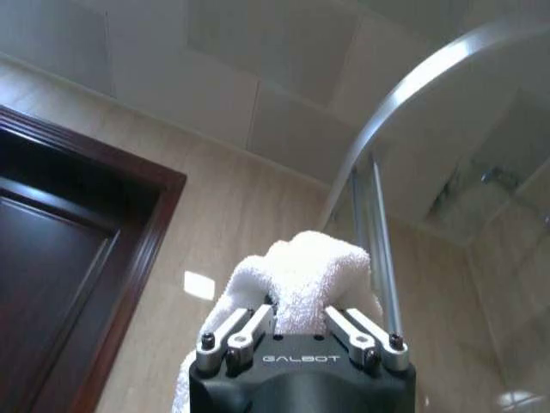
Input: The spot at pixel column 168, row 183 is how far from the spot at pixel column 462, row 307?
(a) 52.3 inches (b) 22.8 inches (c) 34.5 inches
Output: a
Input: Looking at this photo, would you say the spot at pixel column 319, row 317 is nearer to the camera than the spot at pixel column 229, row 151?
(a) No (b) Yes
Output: b
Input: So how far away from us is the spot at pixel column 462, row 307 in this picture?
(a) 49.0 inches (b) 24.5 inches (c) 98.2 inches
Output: a
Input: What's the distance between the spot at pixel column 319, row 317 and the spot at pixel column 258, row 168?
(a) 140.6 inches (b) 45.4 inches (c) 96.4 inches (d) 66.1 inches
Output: b
